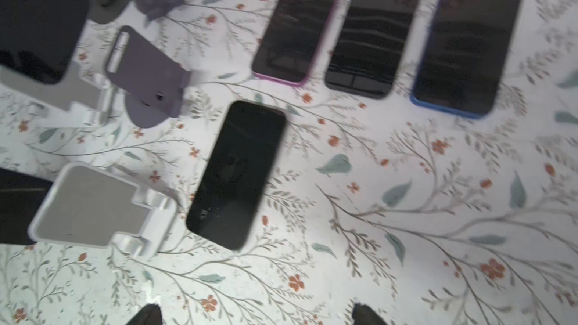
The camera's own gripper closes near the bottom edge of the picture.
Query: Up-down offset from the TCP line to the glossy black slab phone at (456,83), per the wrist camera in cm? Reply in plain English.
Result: 6 centimetres up relative to the gripper axis.
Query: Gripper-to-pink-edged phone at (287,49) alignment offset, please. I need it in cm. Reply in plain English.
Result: 4 centimetres right and 8 centimetres up should do it.
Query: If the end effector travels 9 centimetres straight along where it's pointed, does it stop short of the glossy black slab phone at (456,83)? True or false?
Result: True.
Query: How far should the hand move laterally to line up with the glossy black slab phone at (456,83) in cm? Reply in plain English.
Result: Roughly 20 centimetres right.
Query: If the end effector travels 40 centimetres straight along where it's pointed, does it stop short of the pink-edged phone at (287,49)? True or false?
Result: False.
